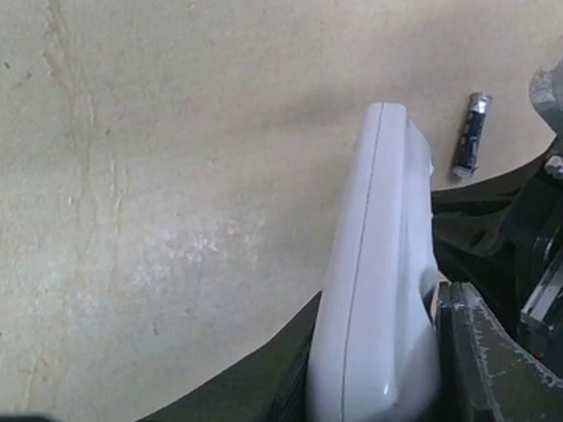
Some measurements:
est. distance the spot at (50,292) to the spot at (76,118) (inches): 2.4
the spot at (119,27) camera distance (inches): 9.5
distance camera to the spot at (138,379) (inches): 10.7
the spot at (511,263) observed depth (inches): 8.1
